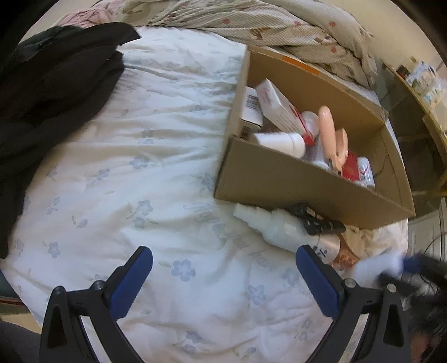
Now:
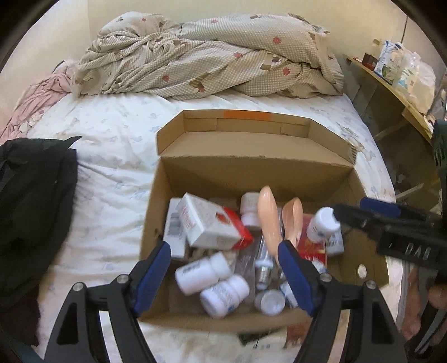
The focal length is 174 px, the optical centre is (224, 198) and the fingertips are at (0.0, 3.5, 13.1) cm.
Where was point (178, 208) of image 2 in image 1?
[257, 90]
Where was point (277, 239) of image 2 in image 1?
[334, 146]
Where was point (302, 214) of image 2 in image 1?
[348, 142]
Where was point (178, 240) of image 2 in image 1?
[256, 113]
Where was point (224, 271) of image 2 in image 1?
[300, 144]
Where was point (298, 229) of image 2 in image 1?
[346, 150]
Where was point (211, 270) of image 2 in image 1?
[290, 139]
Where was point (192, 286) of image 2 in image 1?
[272, 144]
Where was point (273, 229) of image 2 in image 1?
[332, 136]
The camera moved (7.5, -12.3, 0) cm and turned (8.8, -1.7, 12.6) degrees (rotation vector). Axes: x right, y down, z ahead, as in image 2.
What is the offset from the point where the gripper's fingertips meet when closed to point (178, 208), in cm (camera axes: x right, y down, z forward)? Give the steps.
Same point in image 1: (257, 90)
Lens distortion: too large to triangulate
Depth ≈ 19.9 cm
Right of the camera = (x − centre x) × depth ÷ focal length = (178 − 224) × 19.9 ÷ 174 = -5.3 cm
Down from the camera = (y − centre y) × depth ÷ focal length = (208 − 198) × 19.9 ÷ 174 = 1.1 cm
Offset = (right, down, depth) − fingertips = (-5.3, 1.1, 19.9) − (0.0, 3.5, 13.1) = (-5.3, -2.4, 6.8) cm
Between the fingers? no
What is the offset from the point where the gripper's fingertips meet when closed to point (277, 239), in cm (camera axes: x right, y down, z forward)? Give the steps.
Same point in image 1: (334, 146)
Lens distortion: too large to triangulate
Depth ≈ 19.6 cm
Right of the camera ≈ 6.4 cm
Down from the camera ≈ 4.9 cm
Offset = (right, down, depth) − fingertips = (6.4, 4.9, 19.6) − (0.0, 3.5, 13.1) = (6.4, 1.4, 6.5) cm
Between the fingers? no
